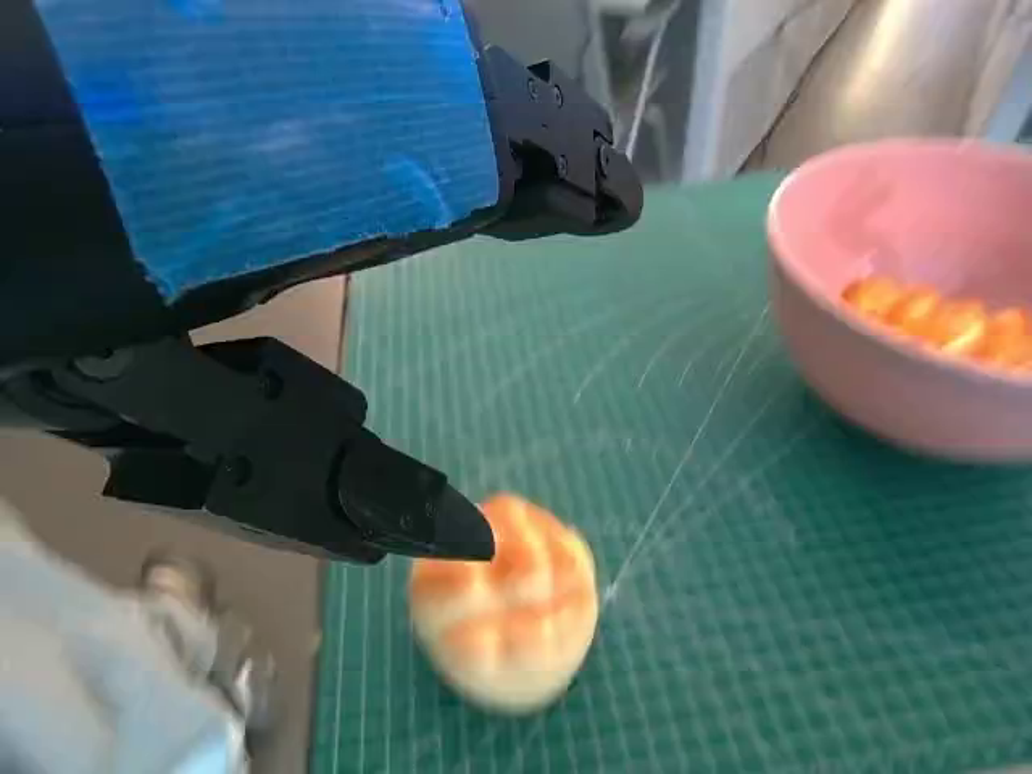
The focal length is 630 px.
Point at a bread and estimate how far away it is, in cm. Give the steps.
Position in the image: (503, 628)
Opposite edges: (438, 670), (585, 545)
Span in pixels = √((585 − 438)² + (670 − 545)²) = 193 px
True span ≈ 6.4 cm
Depth = focal length × true span ÷ span in pixels = 630 × 6.4 ÷ 193 = 20.9 cm
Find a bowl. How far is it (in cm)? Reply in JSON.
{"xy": [932, 213], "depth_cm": 33.6}
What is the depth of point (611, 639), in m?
0.251
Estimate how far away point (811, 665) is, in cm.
24.0
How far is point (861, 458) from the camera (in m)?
0.308
